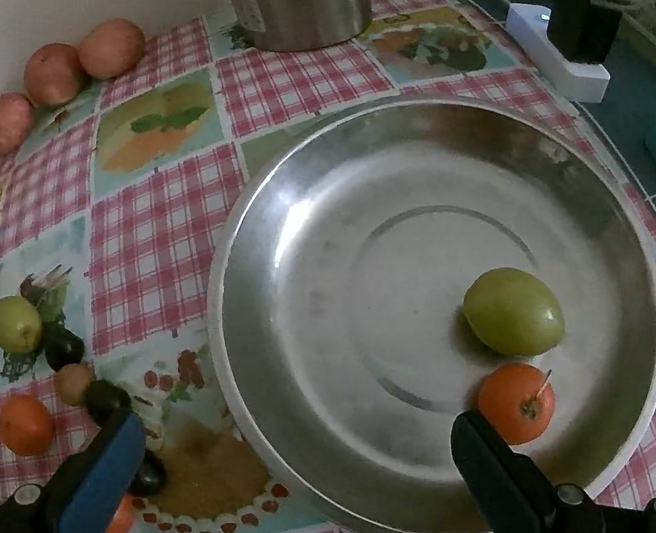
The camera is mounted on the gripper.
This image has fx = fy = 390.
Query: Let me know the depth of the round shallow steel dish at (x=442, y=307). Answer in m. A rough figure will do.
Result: 0.19
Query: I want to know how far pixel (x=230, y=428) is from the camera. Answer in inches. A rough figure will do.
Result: 7
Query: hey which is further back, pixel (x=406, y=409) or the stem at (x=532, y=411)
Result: pixel (x=406, y=409)
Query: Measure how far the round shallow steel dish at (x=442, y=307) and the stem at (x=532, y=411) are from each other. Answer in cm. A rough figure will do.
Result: 7
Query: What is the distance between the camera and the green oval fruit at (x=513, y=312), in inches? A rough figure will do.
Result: 6
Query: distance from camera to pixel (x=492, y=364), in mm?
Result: 172
